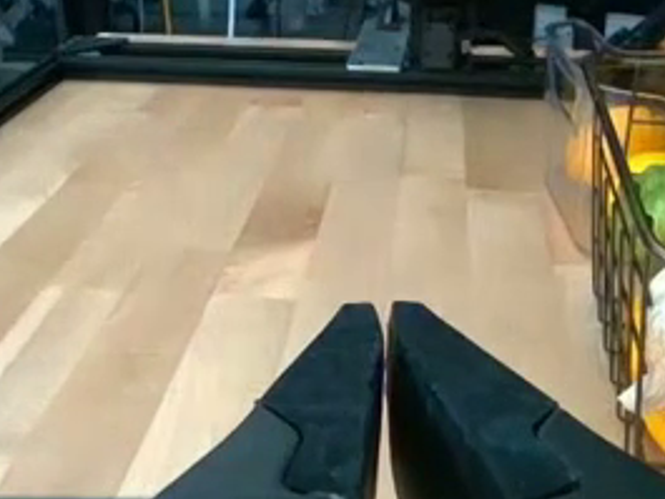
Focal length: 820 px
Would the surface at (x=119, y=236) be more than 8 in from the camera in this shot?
Yes
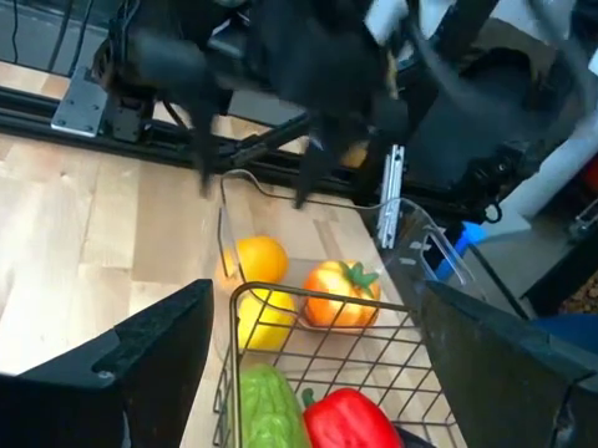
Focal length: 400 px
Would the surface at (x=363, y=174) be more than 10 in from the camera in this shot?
Yes
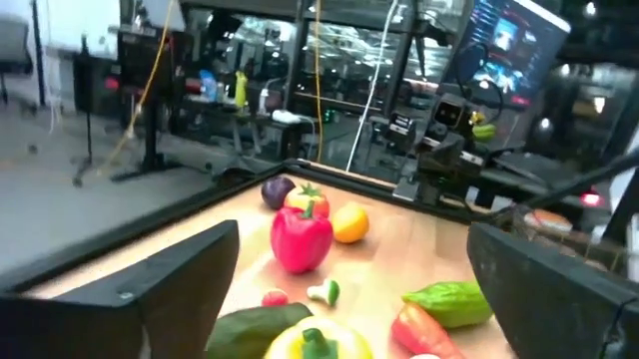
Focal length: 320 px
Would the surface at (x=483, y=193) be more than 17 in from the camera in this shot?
Yes
